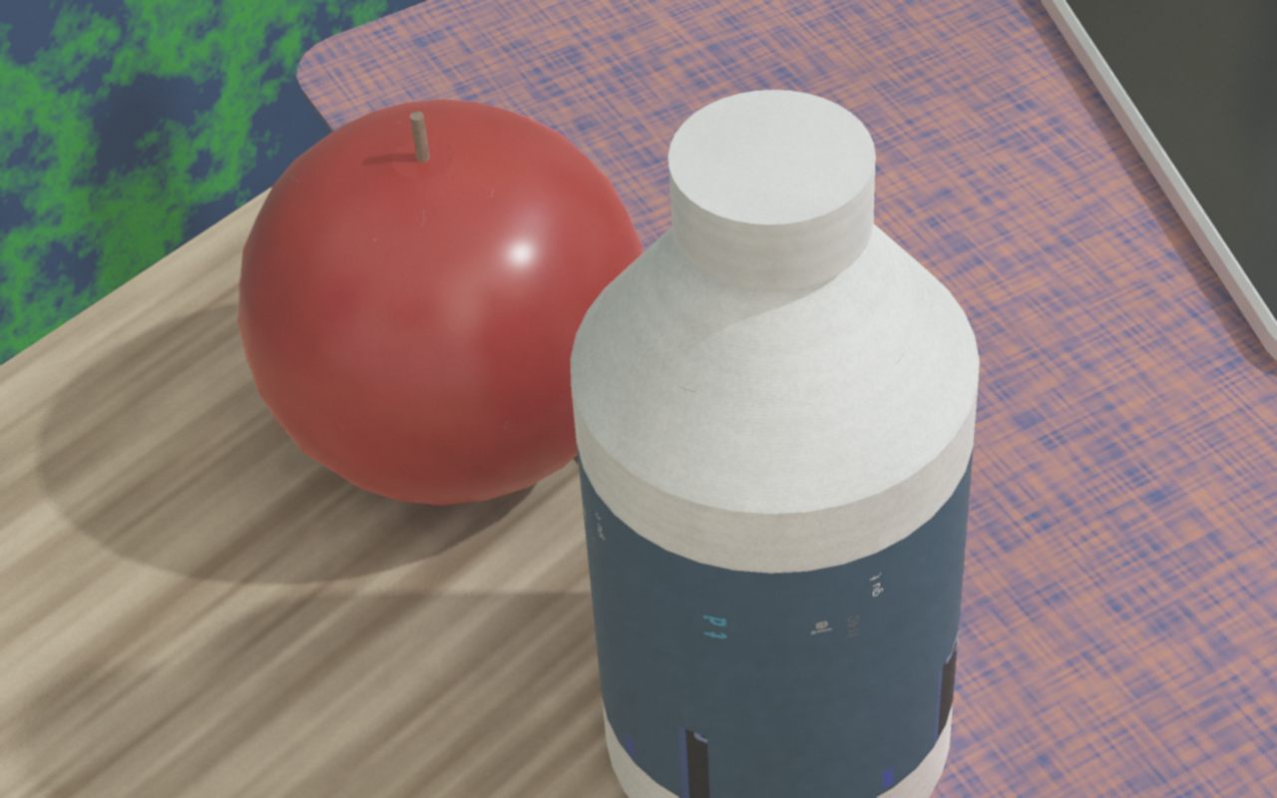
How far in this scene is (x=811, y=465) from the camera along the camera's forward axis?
35.1 centimetres

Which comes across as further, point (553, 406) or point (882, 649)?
point (553, 406)

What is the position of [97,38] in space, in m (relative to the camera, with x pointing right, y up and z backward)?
(-0.182, 0.121, -0.795)

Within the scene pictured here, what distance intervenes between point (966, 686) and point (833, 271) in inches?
5.15

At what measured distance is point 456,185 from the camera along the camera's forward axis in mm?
441

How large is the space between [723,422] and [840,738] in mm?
72

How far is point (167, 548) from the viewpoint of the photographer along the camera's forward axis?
0.483 meters

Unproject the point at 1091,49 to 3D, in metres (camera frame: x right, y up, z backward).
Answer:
(0.108, 0.084, -0.566)

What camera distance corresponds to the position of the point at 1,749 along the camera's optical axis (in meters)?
0.450

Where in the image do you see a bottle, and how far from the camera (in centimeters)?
(775, 475), 35.1 centimeters

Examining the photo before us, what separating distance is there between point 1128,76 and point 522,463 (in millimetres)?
194

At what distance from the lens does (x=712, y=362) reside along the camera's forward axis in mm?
350

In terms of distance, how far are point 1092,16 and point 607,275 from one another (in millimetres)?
184

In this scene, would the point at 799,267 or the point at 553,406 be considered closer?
the point at 799,267

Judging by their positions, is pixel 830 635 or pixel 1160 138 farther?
pixel 1160 138

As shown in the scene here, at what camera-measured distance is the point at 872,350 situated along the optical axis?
0.351m

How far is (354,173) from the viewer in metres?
0.446

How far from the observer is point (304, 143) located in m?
0.898
